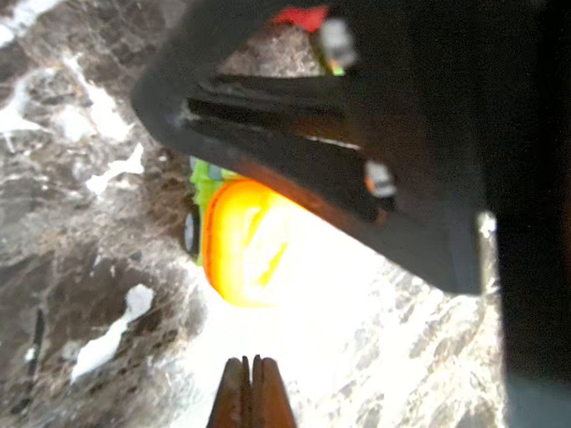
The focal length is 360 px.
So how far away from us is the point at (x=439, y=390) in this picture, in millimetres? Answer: I'd estimate 180 mm.
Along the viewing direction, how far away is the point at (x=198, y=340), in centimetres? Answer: About 12.2 cm from the camera.
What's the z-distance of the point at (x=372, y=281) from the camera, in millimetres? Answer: 155 mm from the camera.
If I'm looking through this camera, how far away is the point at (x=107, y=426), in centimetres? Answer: Roughly 11.1 cm.
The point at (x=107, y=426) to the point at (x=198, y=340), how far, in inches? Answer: 1.3 in or so.
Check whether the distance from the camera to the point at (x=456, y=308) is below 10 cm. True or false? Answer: False.
